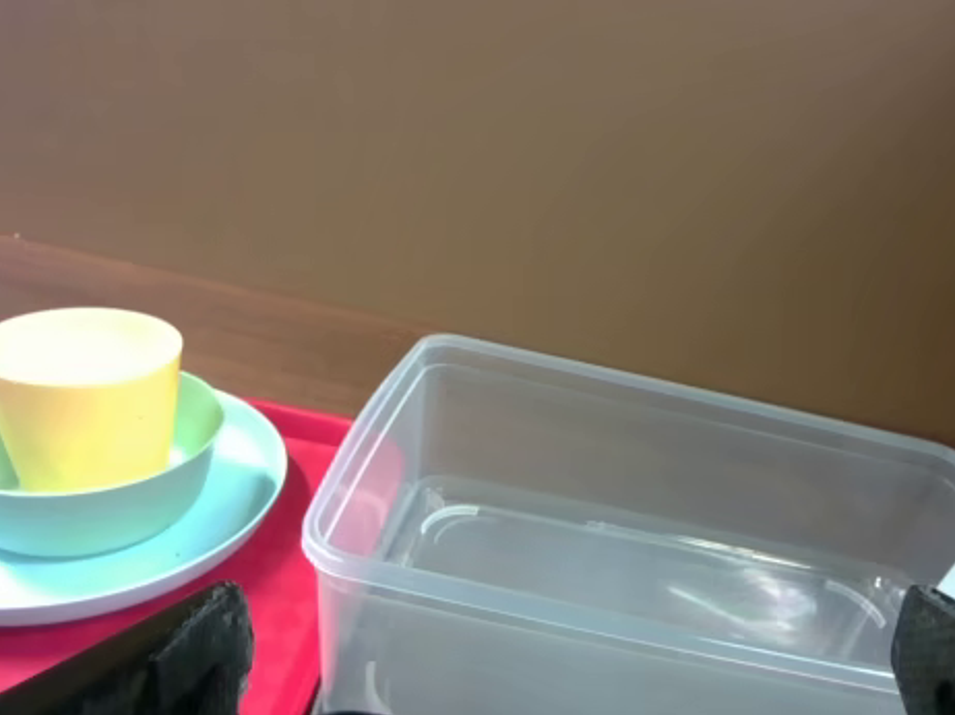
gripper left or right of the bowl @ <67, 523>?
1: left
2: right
2
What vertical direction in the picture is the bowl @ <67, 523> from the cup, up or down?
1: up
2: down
2
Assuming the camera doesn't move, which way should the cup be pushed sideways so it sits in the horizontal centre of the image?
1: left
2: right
2
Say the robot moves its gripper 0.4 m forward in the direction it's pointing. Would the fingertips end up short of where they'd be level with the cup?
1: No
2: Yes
1
